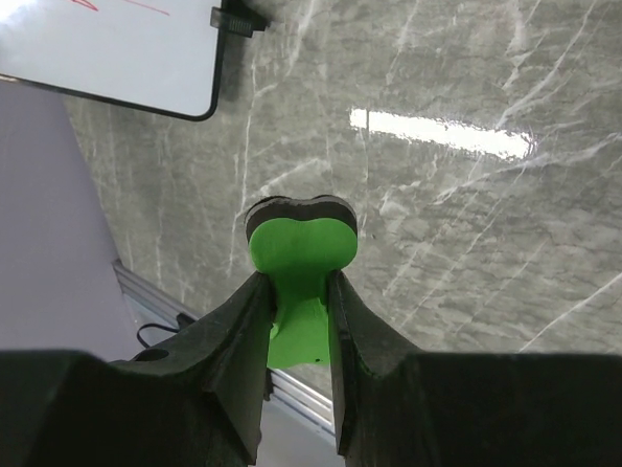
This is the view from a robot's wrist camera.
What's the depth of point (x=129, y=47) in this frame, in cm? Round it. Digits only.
32
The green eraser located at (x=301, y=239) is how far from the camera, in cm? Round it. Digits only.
13
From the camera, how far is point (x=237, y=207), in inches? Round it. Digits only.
17
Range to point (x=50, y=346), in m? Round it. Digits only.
0.73
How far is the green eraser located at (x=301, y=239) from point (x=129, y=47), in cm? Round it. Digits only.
27
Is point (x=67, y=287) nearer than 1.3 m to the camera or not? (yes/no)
Yes
